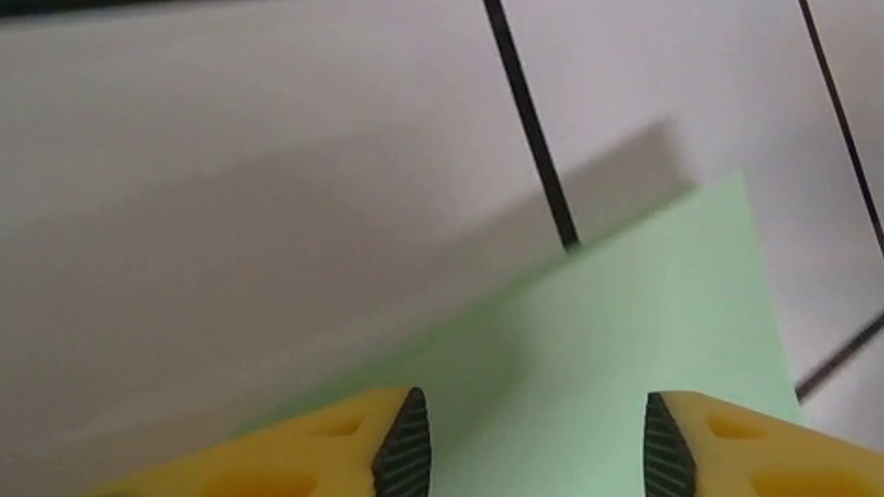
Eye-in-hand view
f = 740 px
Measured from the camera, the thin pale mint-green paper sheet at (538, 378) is 12 cm away.
